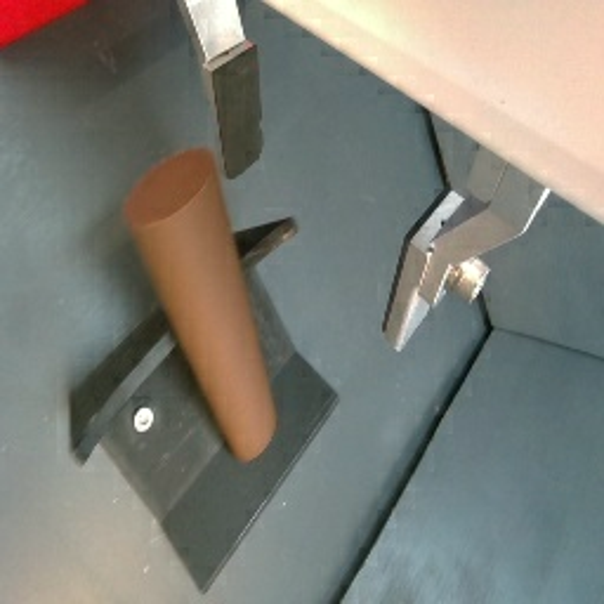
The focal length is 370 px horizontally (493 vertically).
Looking at this photo, what's the depth of the fixture at <201, 449>, in inches? -> Around 9.0 inches
Depth estimate for the point at <114, 567>, please. Answer in inches. -> Around 8.3 inches
How much distance separates the camera from the point at <253, 222>, in inches? -> Around 9.9 inches
Which would the camera see as farther away: the point at <100, 123> or the point at <286, 274>? -> The point at <286, 274>
In three-dimensional space, how far apart are the point at <57, 569> and the fixture at <201, 449>, in inches? -> Around 3.4 inches
Distance between the point at <100, 123> and the point at <114, 567> please
Answer in inches. -> Around 7.4 inches
